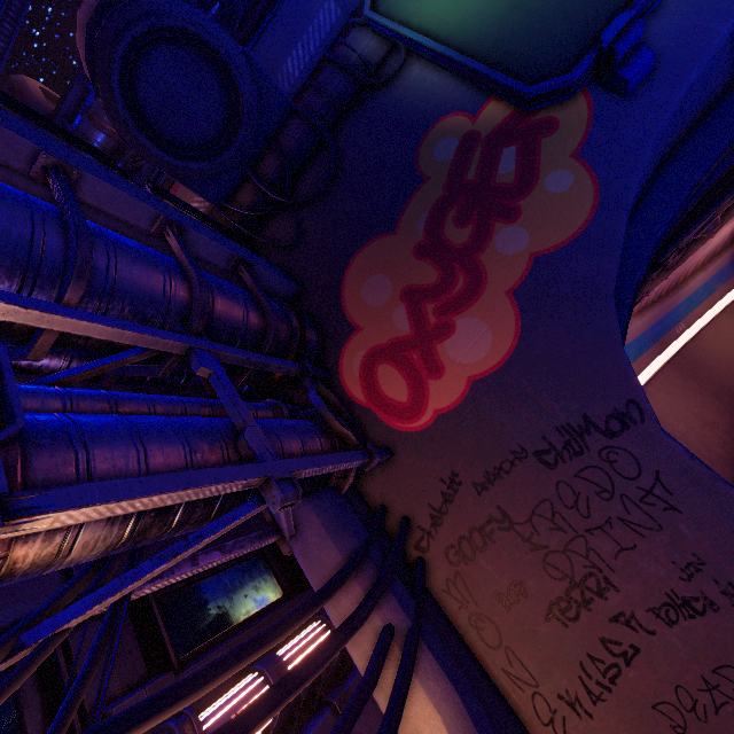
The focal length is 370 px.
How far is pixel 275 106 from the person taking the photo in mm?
8977

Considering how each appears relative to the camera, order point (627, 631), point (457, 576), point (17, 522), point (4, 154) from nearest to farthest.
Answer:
point (17, 522) → point (4, 154) → point (627, 631) → point (457, 576)

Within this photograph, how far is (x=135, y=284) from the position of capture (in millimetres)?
4617

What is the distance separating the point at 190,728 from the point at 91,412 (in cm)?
442

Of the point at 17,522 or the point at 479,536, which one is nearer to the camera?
the point at 17,522

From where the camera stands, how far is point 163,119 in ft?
21.9

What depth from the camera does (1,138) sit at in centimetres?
408

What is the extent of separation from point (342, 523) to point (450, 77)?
9.13 metres

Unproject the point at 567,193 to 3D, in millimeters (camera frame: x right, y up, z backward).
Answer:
(3498, 3037, -6414)

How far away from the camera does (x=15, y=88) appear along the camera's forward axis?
29781 millimetres

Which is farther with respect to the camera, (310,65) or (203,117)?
(310,65)

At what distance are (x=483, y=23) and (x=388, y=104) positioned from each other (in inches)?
91.9

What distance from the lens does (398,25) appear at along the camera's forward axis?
25.1 feet

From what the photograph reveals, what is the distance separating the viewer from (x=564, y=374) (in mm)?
6031

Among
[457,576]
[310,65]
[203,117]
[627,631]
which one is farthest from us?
[310,65]

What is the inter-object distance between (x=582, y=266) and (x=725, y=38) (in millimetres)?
4023

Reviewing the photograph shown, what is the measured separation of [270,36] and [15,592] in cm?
1693

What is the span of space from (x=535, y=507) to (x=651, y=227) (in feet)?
21.7

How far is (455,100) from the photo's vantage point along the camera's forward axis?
7668mm

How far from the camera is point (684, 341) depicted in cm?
3133

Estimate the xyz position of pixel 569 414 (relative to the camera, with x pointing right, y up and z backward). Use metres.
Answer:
(3.26, -0.77, -5.92)

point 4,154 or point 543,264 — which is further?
point 543,264

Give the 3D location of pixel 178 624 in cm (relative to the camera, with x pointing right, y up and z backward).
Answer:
(-356, -485, -692)
